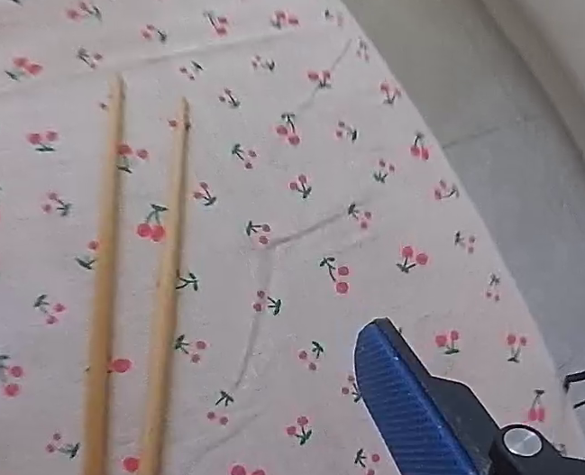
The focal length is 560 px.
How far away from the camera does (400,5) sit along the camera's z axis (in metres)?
0.733

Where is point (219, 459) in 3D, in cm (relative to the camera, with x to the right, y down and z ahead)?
(-2.6, 9.1, 21.4)

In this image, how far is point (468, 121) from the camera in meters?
0.682

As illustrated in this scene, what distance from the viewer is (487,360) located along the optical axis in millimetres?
265

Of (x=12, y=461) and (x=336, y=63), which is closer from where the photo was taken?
(x=12, y=461)

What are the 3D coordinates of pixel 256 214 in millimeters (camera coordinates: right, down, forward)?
(-17, -10, 258)

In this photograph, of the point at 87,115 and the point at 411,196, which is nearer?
the point at 87,115

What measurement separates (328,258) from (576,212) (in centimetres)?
56.7

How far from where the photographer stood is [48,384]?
8.01 inches

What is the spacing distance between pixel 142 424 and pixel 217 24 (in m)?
0.213

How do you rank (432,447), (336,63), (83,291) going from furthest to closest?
(336,63) → (83,291) → (432,447)

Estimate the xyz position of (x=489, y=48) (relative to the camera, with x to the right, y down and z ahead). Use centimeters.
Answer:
(30.4, -26.4, 75.5)

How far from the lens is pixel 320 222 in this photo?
266 millimetres

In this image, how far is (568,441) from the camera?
0.263 meters

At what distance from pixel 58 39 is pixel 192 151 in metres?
0.095

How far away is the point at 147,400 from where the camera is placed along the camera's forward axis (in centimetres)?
21.3

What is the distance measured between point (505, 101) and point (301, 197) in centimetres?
56.5

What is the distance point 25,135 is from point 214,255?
106 mm

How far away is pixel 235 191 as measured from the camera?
0.259 meters

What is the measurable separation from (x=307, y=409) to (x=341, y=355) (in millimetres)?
29

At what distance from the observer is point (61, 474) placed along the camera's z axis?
0.193 m

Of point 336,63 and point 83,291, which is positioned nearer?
point 83,291

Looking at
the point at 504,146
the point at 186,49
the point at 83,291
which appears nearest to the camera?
the point at 83,291
